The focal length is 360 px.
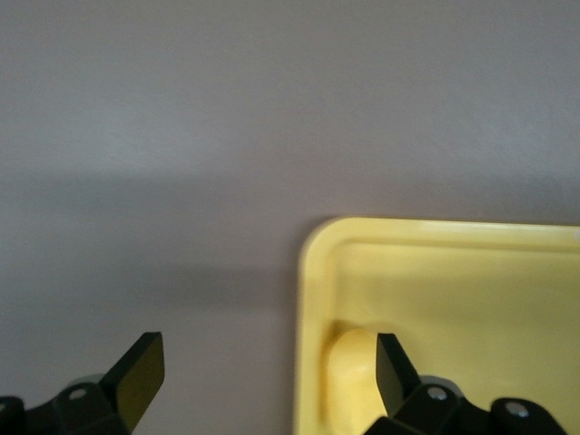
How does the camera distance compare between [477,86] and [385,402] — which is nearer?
[385,402]

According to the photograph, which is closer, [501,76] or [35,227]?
[501,76]

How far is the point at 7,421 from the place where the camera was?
0.094m

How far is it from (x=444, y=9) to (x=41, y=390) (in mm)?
470

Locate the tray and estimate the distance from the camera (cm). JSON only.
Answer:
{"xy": [459, 272], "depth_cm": 28.2}

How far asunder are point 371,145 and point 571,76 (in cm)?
14.9

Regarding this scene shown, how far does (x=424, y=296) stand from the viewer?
0.287 meters

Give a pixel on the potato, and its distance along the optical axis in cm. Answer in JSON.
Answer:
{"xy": [351, 380], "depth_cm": 24.9}

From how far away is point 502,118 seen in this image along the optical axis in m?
0.264

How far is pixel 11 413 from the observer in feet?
0.317

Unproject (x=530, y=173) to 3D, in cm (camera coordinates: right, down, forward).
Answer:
(17.9, -3.3, 26.5)

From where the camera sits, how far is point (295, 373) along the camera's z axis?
0.304 metres

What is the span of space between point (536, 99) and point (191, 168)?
265mm

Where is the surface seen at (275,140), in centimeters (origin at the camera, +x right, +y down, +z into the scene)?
(-1.2, -6.0, 28.2)

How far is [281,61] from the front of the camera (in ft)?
0.900

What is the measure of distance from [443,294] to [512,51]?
187 millimetres

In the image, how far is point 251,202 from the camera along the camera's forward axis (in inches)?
11.46

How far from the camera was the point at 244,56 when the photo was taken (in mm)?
277

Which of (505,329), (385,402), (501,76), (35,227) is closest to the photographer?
(385,402)
